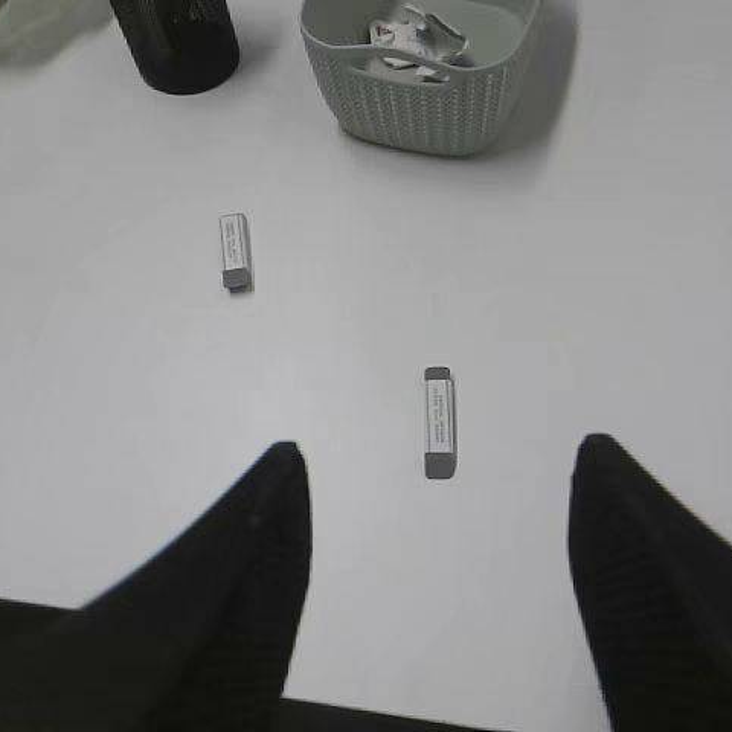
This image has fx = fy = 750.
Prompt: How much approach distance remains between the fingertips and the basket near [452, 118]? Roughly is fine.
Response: Roughly 40 cm.

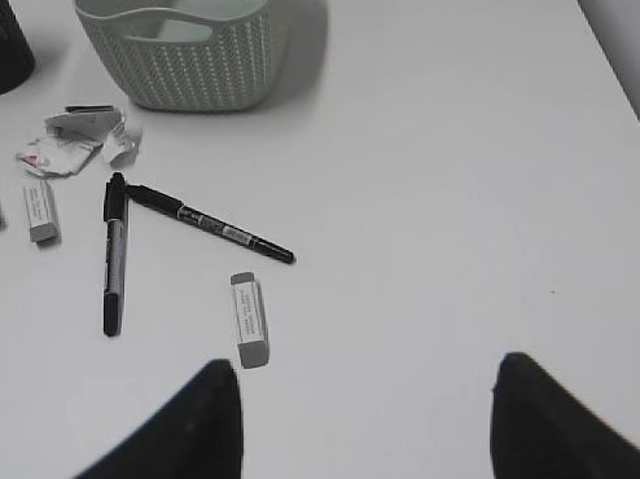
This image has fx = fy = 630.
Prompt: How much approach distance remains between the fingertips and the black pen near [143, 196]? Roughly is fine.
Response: Roughly 35 cm.

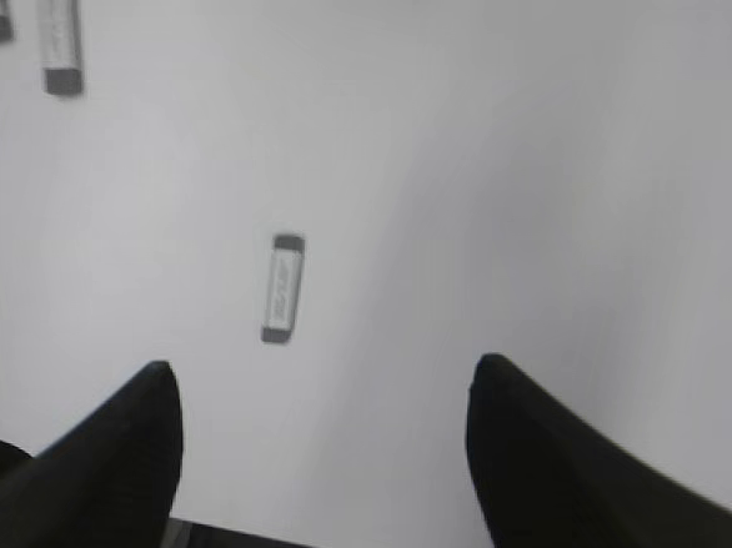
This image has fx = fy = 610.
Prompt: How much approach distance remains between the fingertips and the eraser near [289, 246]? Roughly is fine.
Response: Roughly 21 cm.

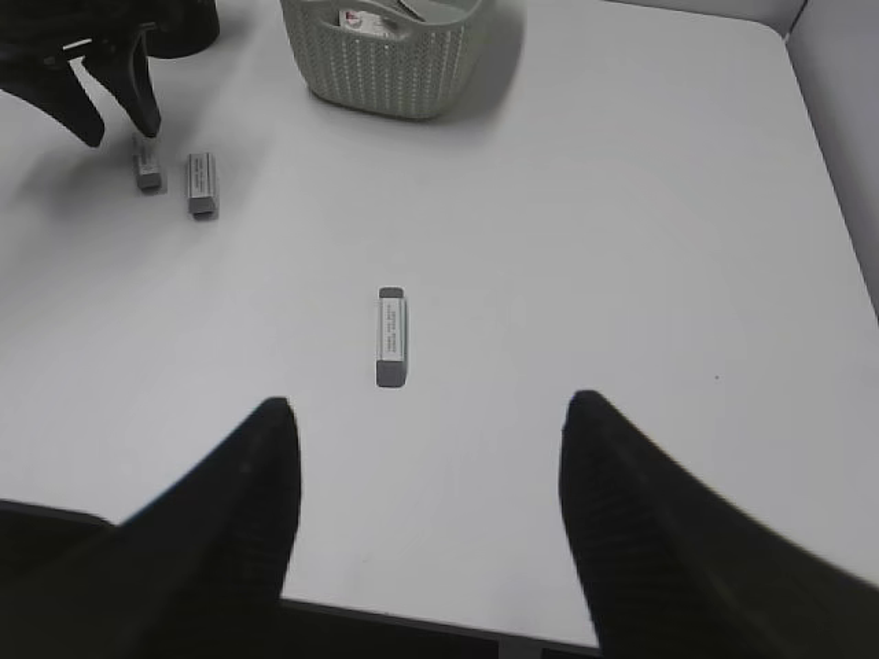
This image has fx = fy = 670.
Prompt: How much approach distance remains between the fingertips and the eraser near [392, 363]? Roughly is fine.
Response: Roughly 23 cm.

